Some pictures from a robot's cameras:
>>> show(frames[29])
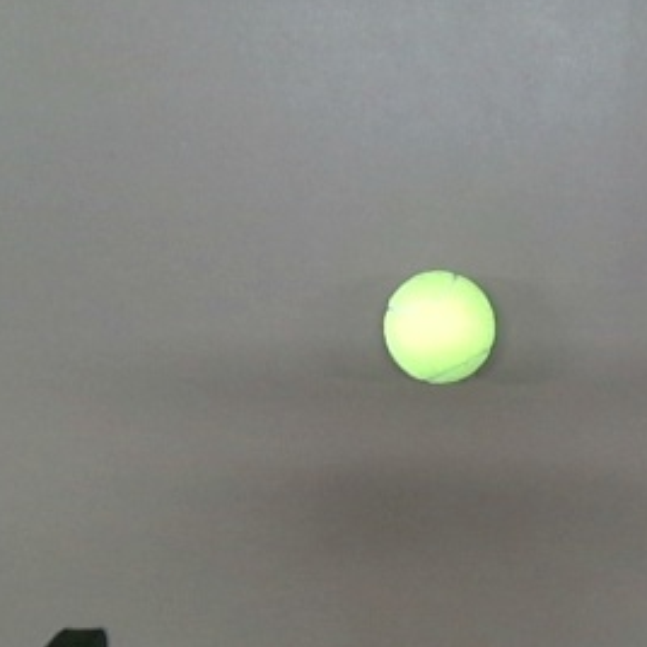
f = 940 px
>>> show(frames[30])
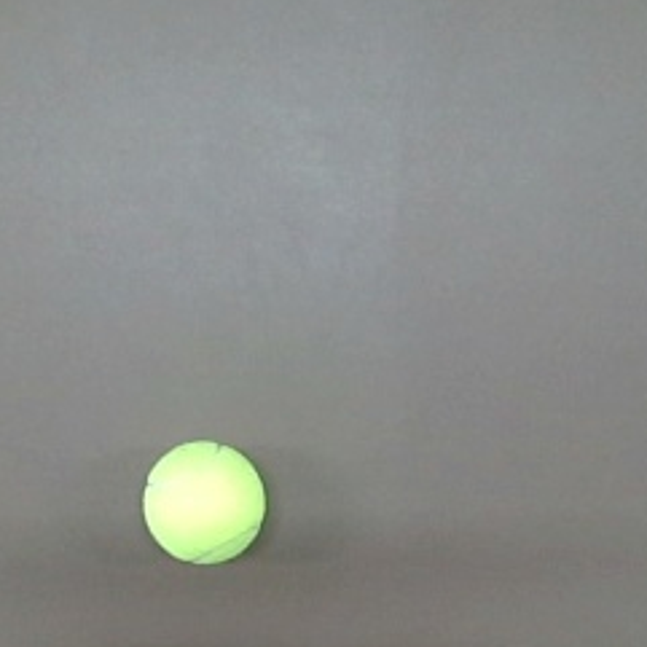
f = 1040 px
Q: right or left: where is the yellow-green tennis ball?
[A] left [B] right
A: A
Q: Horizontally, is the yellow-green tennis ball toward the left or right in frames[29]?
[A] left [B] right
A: B
